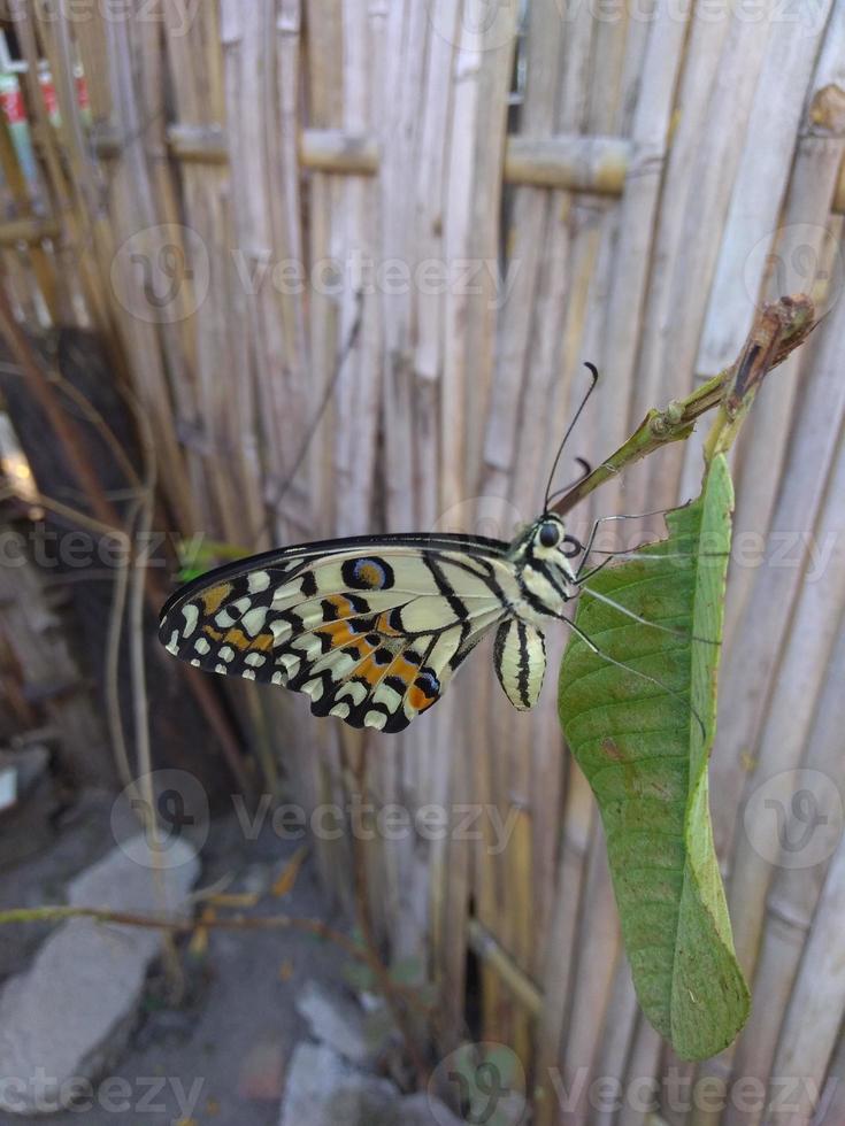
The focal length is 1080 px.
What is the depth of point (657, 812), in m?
0.11
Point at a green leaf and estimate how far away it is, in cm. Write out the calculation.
Location: (665, 769)
Edges: (678, 1054), (711, 465)
Apparent span = sqrt((711 - 678)^2 + (1054 - 465)^2) = 590 px
Real span: about 6.1 cm
Distance = focal length * real span / apparent span = 1080 * 6.1 / 590 = 11.2 cm
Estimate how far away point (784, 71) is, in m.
0.16
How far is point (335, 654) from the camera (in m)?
0.17
